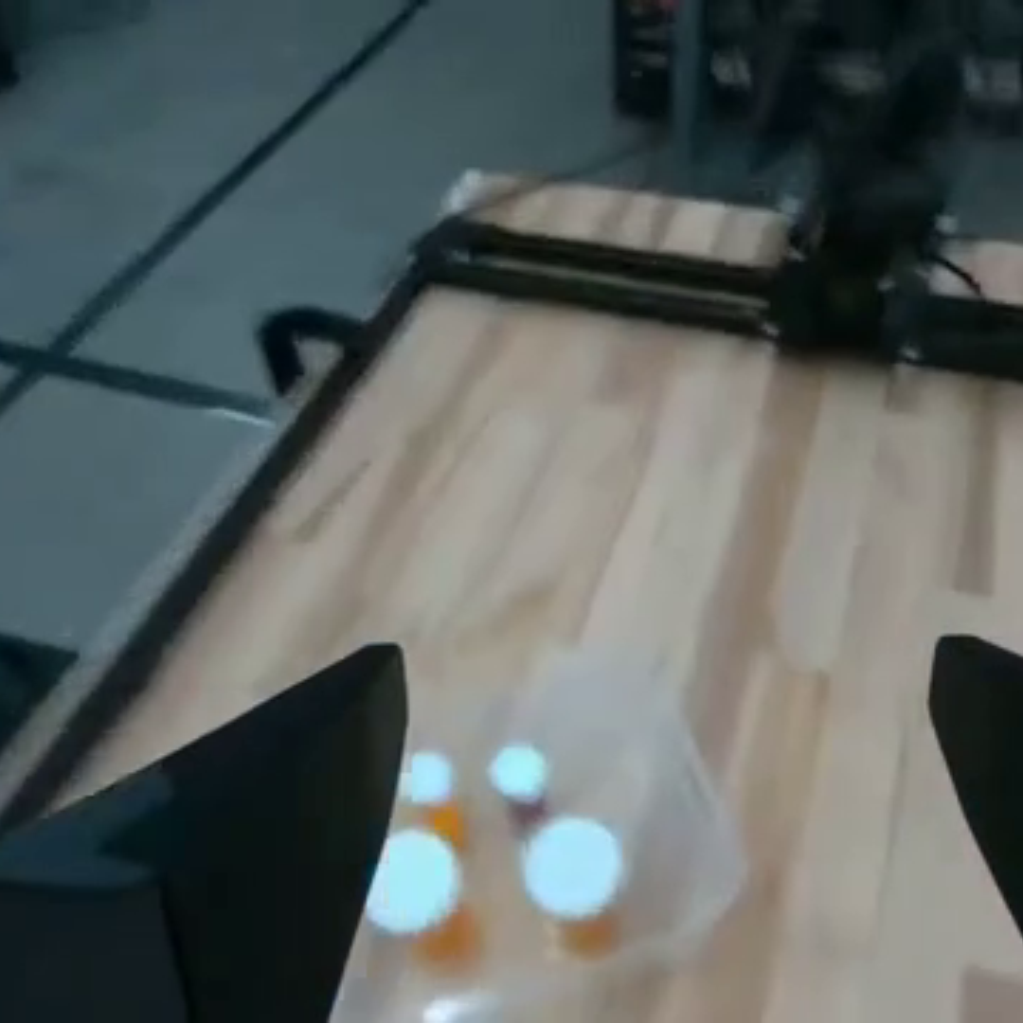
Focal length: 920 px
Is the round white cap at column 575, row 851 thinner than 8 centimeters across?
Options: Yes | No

Yes

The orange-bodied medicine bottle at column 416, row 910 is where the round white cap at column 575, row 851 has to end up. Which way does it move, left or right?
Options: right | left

left

